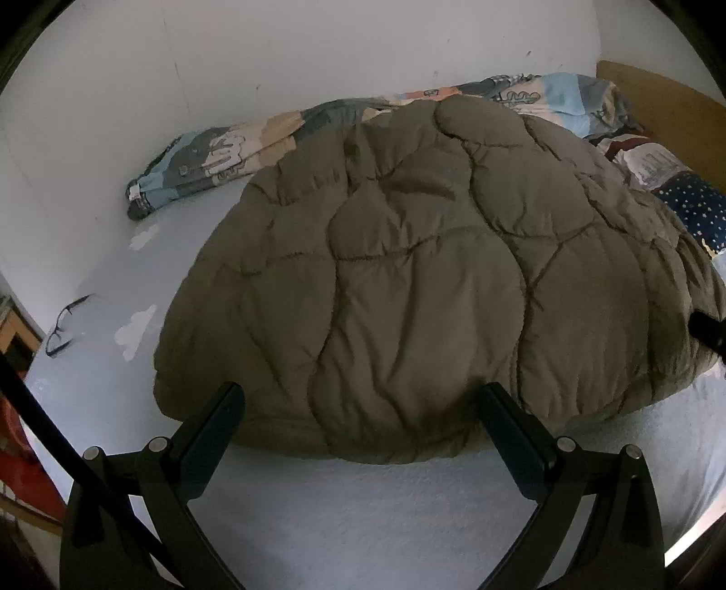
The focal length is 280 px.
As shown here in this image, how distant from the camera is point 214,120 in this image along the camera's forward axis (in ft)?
3.026

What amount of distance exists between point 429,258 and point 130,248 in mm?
740

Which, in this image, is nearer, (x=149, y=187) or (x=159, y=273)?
(x=159, y=273)

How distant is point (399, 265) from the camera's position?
142 millimetres

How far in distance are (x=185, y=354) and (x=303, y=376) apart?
0.080 meters

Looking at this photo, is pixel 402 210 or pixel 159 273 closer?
pixel 402 210

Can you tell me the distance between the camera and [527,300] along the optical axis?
0.115 m

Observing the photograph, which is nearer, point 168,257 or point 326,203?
point 326,203

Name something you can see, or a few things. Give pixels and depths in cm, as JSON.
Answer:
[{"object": "pale blue bed", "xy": [363, 513], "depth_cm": 13.7}, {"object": "puffy olive-brown quilted jacket", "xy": [409, 282], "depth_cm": 13.5}]

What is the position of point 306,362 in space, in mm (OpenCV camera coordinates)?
(-27, 29, 132)

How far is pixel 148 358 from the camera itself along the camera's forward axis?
0.255 metres

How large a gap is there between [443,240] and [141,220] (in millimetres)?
957

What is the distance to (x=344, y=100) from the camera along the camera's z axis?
23.51 inches

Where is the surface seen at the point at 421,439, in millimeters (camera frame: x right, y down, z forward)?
(27, 62, 115)

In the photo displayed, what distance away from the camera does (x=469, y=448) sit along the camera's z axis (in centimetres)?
11.6

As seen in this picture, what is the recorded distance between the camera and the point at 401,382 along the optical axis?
0.384ft

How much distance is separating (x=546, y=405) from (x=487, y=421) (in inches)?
1.48

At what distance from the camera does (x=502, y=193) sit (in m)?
0.145
